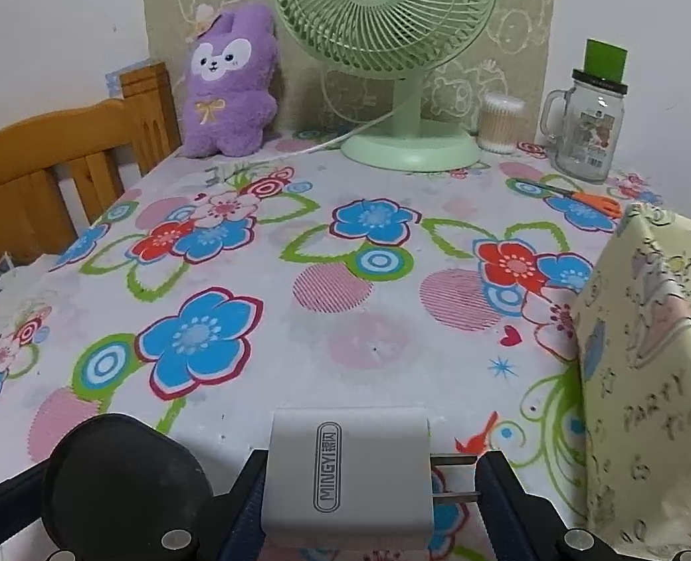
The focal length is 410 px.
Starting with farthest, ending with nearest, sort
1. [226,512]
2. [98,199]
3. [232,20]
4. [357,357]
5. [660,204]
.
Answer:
[98,199] > [232,20] > [660,204] > [357,357] > [226,512]

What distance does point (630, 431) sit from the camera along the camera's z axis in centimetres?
11.4

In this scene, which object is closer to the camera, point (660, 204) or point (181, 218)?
point (181, 218)

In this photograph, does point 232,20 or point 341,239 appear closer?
point 341,239

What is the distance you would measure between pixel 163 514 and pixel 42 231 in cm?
86.8

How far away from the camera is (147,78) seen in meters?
0.515

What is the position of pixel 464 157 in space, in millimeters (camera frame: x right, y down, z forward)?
(137, -151, 459)

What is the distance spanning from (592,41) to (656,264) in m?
0.406

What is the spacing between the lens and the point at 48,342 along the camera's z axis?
0.827 feet

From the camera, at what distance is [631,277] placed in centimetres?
14.9

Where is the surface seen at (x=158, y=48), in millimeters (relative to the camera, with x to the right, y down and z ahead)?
(-297, -381, 528)

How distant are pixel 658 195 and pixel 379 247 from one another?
0.438 metres

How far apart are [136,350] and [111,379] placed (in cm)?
2.6

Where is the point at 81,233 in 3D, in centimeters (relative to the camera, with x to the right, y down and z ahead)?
(-56.1, -12.5, 74.2)

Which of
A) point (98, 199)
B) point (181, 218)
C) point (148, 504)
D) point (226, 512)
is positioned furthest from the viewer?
point (98, 199)

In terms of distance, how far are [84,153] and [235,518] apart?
74.0cm

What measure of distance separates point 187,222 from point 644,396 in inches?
15.02

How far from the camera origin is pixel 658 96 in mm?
467

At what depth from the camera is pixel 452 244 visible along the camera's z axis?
1.042 feet

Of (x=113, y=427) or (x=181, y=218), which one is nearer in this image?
(x=113, y=427)

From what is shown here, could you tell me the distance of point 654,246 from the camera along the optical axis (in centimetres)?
13.5

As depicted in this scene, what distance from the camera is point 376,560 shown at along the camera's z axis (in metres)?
0.135

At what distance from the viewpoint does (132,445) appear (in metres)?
0.116
